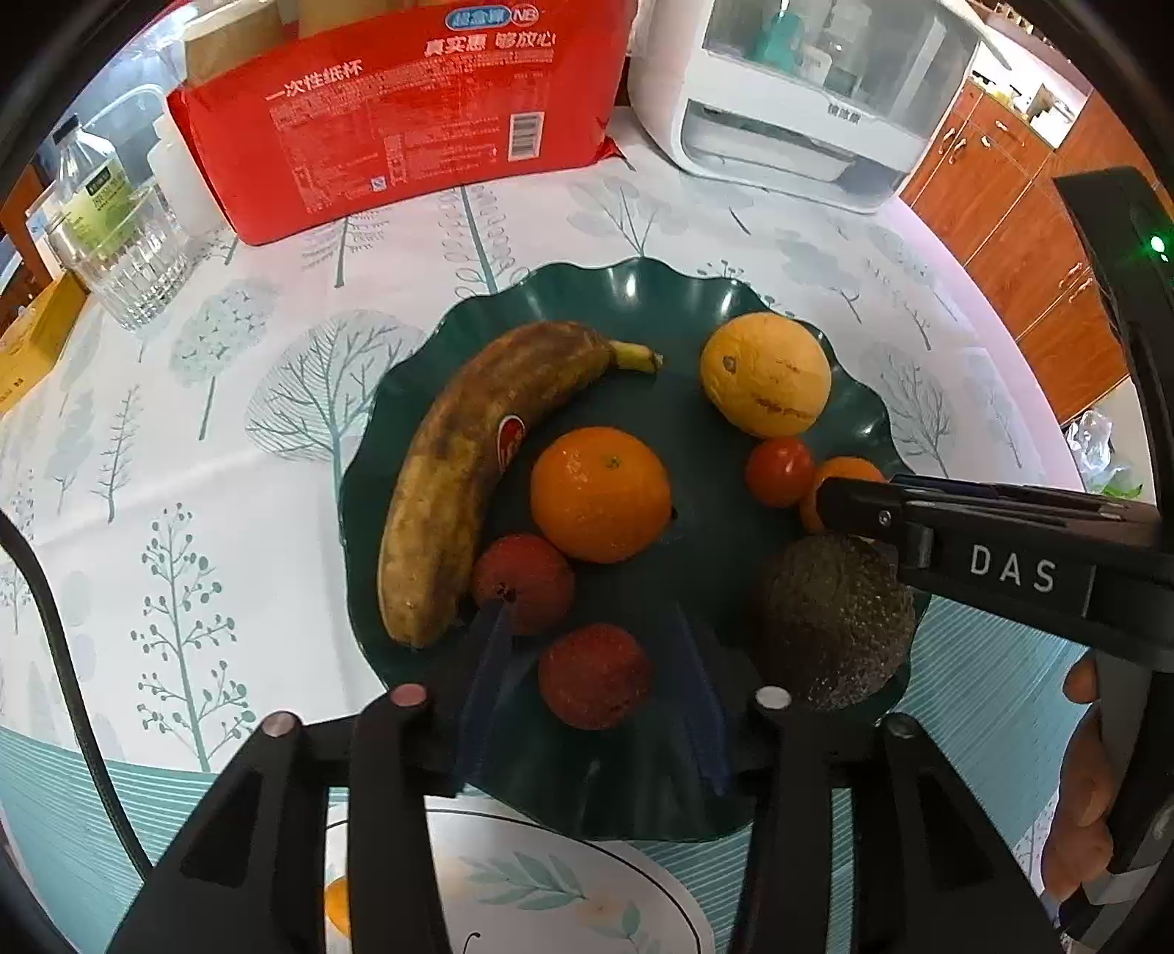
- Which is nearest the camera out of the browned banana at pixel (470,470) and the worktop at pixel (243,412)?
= browned banana
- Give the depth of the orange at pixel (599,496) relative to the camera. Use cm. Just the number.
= 13.6
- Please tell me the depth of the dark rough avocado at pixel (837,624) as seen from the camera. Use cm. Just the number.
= 11.2
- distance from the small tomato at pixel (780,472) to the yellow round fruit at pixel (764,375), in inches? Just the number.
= 1.5
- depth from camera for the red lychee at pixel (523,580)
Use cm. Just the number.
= 13.4
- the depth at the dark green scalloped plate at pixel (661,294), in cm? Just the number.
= 20.0
